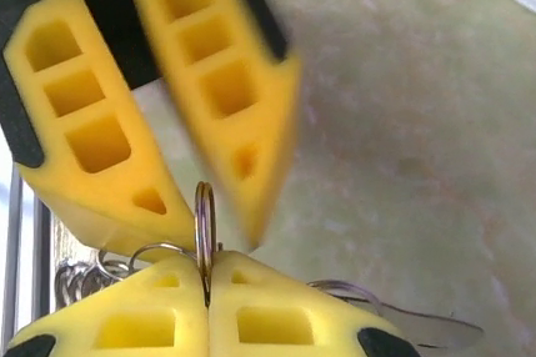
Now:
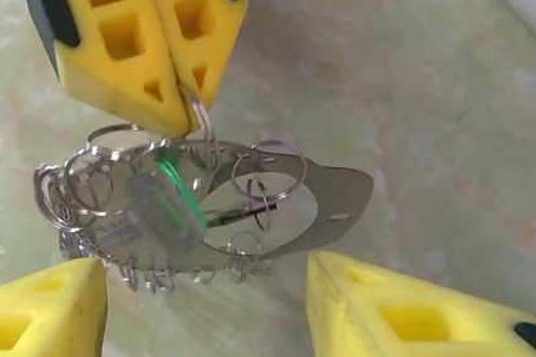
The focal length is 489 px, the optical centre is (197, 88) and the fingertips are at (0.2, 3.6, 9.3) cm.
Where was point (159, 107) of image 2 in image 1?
[159, 223]
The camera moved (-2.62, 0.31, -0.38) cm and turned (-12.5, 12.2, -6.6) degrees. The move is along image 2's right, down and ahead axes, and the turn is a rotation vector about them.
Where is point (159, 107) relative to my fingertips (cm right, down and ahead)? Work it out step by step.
In image 1: (159, 223)
Lens distortion: small
With the camera's turn undone = (159, 223) rotated by (12.5, -12.2, 6.6) degrees = (44, 105)
Shift in x = 44 - 159 = -115 px
Pixels from centre = 44 - 197 = -153 px
Depth = (focal length · move right - pixels from centre · move ahead) / shift = (489 · (-2.62) - (-153) · (-0.38)) / (-115) = (-1281.18 - 58.14) / (-115) = -1339.32 / (-115) = 11.6 cm
Right of the camera = (x - centre x) · depth / focal length = (159 - 197) · 11.6 / 489 = -0.9 cm
Down from the camera = (y - centre y) · depth / focal length = (107 - 88) · 11.6 / 489 = 0.5 cm
Offset = (right, down, depth) - fingertips = (-0.9, 0.5, 11.6) - (0.2, 3.6, 9.3) = (-1.1, -3.1, 2.3) cm
Between the fingers? no
